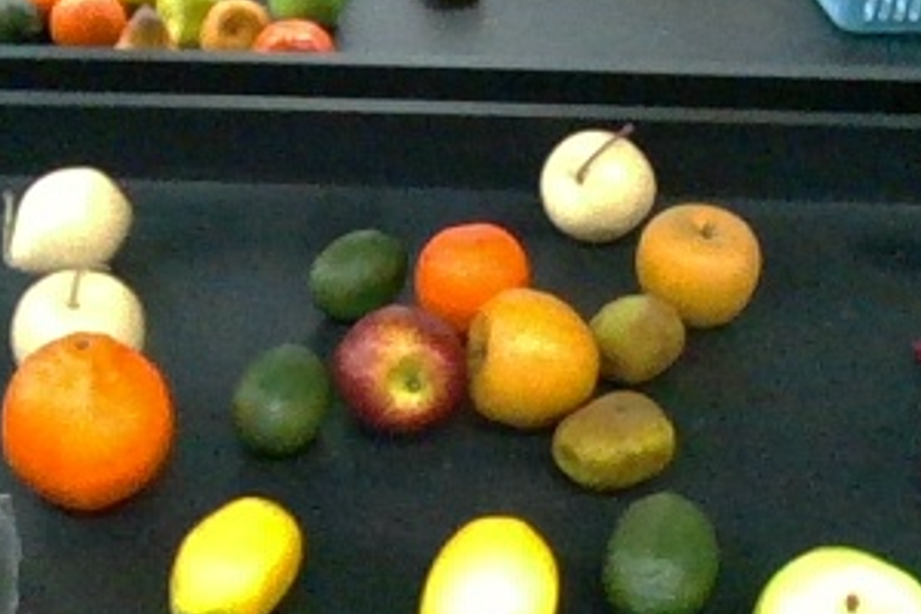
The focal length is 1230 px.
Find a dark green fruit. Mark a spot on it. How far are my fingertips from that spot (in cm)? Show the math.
Where the fingertips would meet: pixel (501, 540), depth: about 10.0 cm
Dark green fruit: pixel (287, 388), depth: about 73.5 cm
Forward = object depth - fingertip depth = 73.5 - 10.0 = 63.5 cm
Right of the fingertips: about -7.9 cm
Down from the fingertips: about 5.1 cm
Straight-line distance = sqrt(forward^2 + right^2 + down^2) = sqrt(63.5^2 + (-7.9)^2 + 5.1^2) = 64.2 cm
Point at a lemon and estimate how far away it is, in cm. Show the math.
Position in the image: (489, 581)
Opposite edges: (422, 601), (557, 601)
Size in the image = 557 - 422 = 135 px
Actual size: about 6.7 cm
Distance = focal length * actual size / size in the image = 1230 * 6.7 / 135 = 61.0 cm
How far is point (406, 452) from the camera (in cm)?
74.8
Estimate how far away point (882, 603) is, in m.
0.565
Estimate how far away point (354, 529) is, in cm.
69.2
